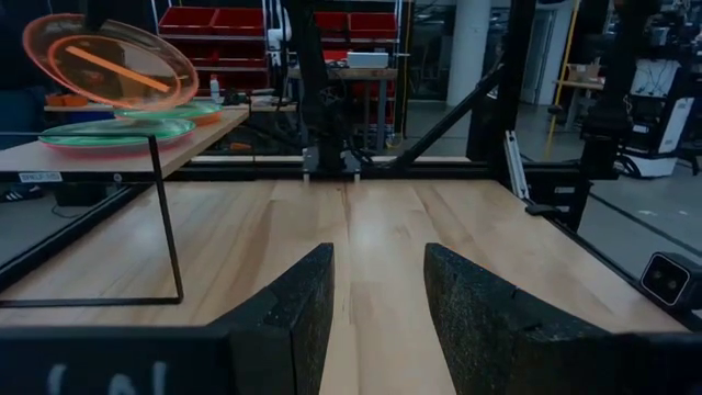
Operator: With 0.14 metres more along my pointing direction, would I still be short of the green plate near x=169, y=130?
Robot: yes
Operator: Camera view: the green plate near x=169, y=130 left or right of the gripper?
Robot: Left, judging by the image.
